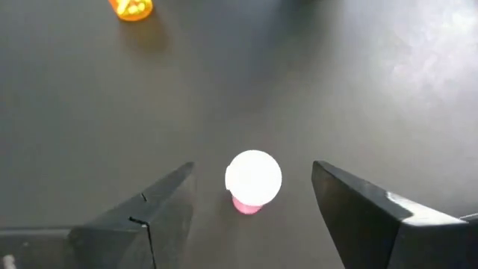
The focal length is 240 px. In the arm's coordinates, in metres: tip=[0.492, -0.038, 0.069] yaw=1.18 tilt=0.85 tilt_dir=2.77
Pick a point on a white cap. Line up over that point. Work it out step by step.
White cap: pixel (254, 179)
Where the gripper would land: (260, 180)
Offset right in the picture ≈ -0.003 m
Offset up in the picture ≈ 0.001 m
Picture right, in the arm's axes = (cos(yaw), sin(yaw)) = (cos(1.18), sin(1.18)) = (0.381, 0.925)
Picture up, in the arm's axes = (-sin(yaw), cos(yaw)) = (-0.925, 0.381)
Move = offset right · picture right + offset up · picture up = -0.003 · (0.381, 0.925) + 0.001 · (-0.925, 0.381) = (-0.002, -0.002) m
Goal = tip + move = (0.492, -0.038) + (-0.002, -0.002) = (0.490, -0.040) m
Length of the move = √((-0.002)² + (-0.002)²) = 0.003 m
Already lined up (within 0.02 m)? 0.003 < 0.02, so yes
